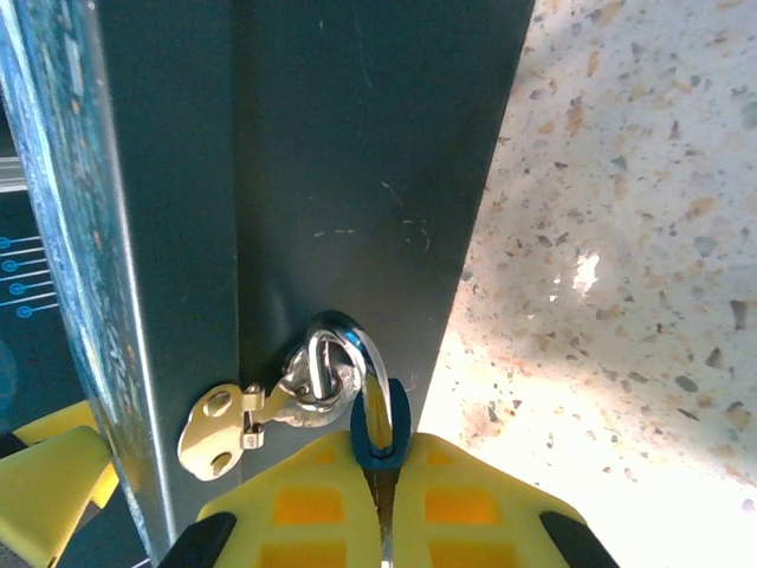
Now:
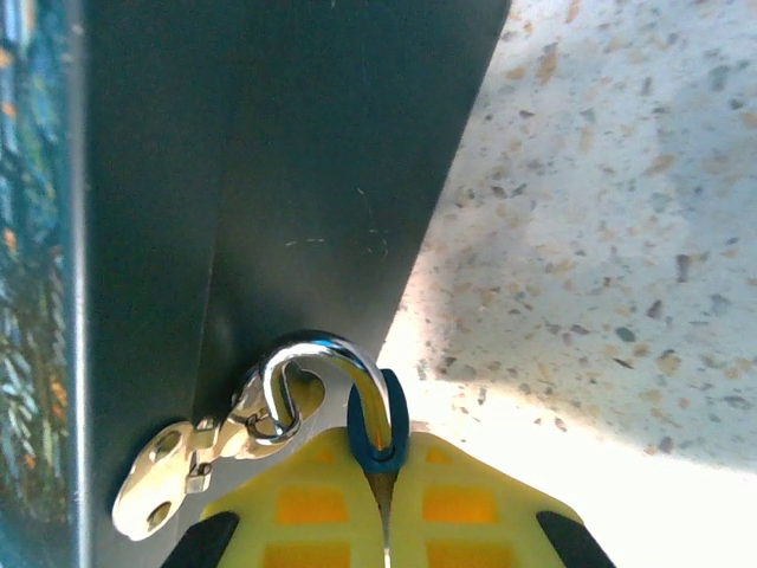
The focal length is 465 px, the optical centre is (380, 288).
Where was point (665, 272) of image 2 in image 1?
[720, 319]
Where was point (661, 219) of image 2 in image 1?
[708, 263]
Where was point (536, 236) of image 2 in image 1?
[583, 282]
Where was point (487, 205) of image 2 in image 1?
[534, 253]
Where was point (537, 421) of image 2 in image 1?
[606, 470]
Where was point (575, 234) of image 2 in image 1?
[621, 280]
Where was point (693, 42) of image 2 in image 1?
[717, 81]
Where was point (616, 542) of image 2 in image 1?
out of view
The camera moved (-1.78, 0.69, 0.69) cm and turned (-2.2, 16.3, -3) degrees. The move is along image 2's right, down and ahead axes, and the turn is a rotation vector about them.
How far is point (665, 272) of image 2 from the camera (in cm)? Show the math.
In image 1: (720, 319)
Lens distortion: small
With the camera's turn undone = (720, 319) rotated by (2.2, -16.3, 3) degrees = (546, 310)
Shift in x = 546 - 665 = -119 px
Pixels from centre = 546 - 380 = 166 px
Depth = (focal length × move right - pixels from centre × move ahead) / shift = (465 × (-1.78) - 166 × 0.69) / (-119) = (-827.7 - 114.54) / (-119) = -942.24 / (-119) = 7.9 cm
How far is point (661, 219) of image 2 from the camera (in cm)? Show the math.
In image 1: (708, 263)
Lens distortion: small
With the camera's turn undone = (708, 263) rotated by (2.2, -16.3, 3) degrees = (541, 261)
Shift in x = 541 - 661 = -120 px
Pixels from centre = 541 - 380 = 161 px
Depth = (focal length × move right - pixels from centre × move ahead) / shift = (465 × (-1.78) - 161 × 0.69) / (-120) = (-827.7 - 111.09) / (-120) = -938.79 / (-120) = 7.8 cm
